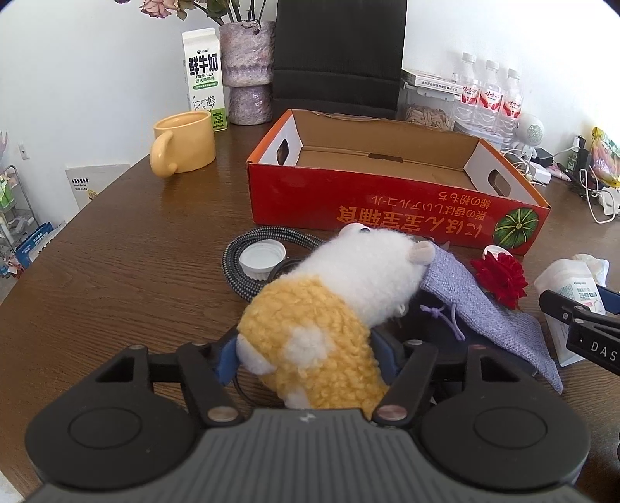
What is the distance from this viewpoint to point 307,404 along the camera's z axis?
11.0 cm

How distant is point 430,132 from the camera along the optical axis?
40.6 centimetres

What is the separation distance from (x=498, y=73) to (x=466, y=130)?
208 millimetres

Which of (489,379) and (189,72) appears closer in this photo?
(489,379)

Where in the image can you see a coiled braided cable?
(248,242)

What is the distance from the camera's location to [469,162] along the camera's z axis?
0.423 meters

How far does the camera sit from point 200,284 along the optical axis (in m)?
0.236

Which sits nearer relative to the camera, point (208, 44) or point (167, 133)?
point (167, 133)

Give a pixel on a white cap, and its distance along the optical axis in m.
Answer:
(262, 255), 0.239 m

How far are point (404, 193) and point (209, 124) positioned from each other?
310mm

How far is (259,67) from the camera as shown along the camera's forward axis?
0.488 meters

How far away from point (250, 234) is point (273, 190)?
5.3 centimetres

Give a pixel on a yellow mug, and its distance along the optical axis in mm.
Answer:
[182,143], 368 mm

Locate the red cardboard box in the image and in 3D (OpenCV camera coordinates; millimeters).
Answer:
(388, 205), at (75, -50, 262)

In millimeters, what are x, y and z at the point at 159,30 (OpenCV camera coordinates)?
(-397, -611, 514)

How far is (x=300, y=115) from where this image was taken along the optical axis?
41.9 centimetres

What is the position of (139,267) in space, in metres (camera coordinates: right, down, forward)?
(-0.164, 0.009, 0.248)

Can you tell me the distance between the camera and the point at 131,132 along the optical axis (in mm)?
735

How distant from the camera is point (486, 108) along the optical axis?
19.70 inches

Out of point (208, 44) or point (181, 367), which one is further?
point (208, 44)

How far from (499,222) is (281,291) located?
252 mm
